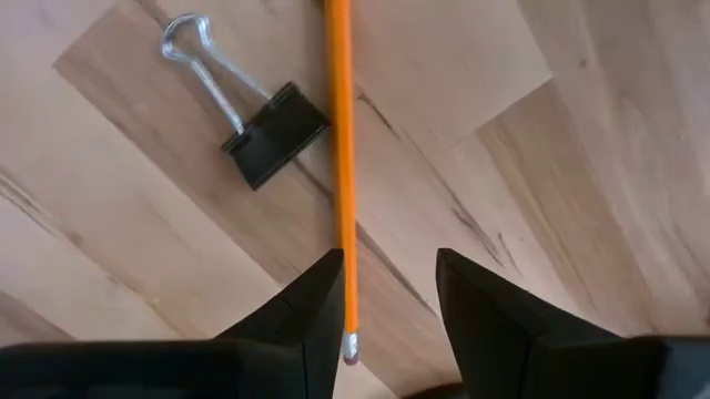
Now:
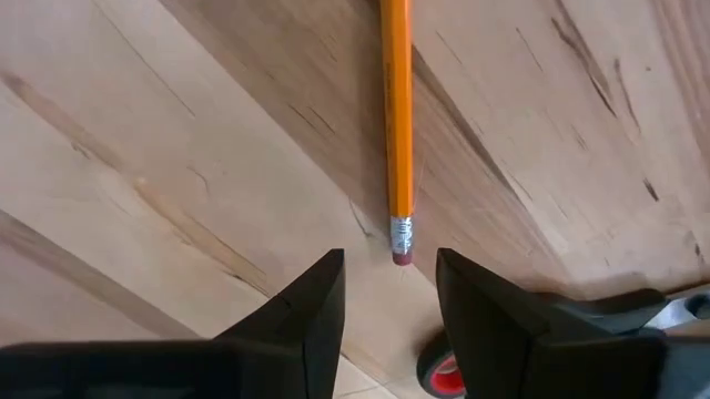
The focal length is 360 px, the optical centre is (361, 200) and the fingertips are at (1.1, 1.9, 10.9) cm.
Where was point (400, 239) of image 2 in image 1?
[349, 348]
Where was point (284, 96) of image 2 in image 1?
[267, 250]
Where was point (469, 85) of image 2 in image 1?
[398, 247]
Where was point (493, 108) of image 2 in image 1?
[415, 261]
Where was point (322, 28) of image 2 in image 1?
[295, 210]
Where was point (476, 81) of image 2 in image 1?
[402, 244]
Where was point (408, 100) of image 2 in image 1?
[353, 253]
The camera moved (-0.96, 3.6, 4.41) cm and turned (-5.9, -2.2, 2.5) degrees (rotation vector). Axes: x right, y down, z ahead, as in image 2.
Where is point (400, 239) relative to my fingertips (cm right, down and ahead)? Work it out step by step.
Match in image 1: (349, 348)
Lens distortion: small
Without the rotation = (349, 348) rotated by (5.9, 2.2, -2.5) degrees = (368, 306)
Disparity in y = 306 - 239 = 67 px
Pixels from centre = 306 - 200 = 106 px
Depth = (focal length * move down - pixels from centre * move ahead) / disparity = (360 * 3.6 - 106 * 4.41) / 67 = (1296 - 467.46) / 67 = 828.54 / 67 = 12.4 cm
Right of the camera = (x - centre x) * depth / focal length = (400 - 361) * 12.4 / 360 = 1.3 cm
Down from the camera = (y - centre y) * depth / focal length = (239 - 200) * 12.4 / 360 = 1.3 cm
Offset = (right, down, depth) - fingertips = (1.3, 1.3, 12.4) - (1.1, 1.9, 10.9) = (0.2, -0.6, 1.5) cm
Between the fingers? no
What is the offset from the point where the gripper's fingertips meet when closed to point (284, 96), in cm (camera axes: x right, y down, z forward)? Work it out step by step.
Match in image 1: (267, 250)
Lens distortion: small
Without the rotation = (267, 250) rotated by (5.9, 2.2, -2.5) degrees = (284, 216)
Disparity in y = 216 - 96 = 120 px
Pixels from centre = 216 - 200 = 16 px
Depth = (focal length * move down - pixels from centre * move ahead) / disparity = (360 * 3.6 - 16 * 4.41) / 120 = (1296 - 70.56) / 120 = 1225.44 / 120 = 10.2 cm
Right of the camera = (x - centre x) * depth / focal length = (284 - 361) * 10.2 / 360 = -2.2 cm
Down from the camera = (y - centre y) * depth / focal length = (96 - 200) * 10.2 / 360 = -2.9 cm
Offset = (right, down, depth) - fingertips = (-2.2, -2.9, 10.2) - (1.1, 1.9, 10.9) = (-3.3, -4.8, -0.7) cm
Between the fingers? no
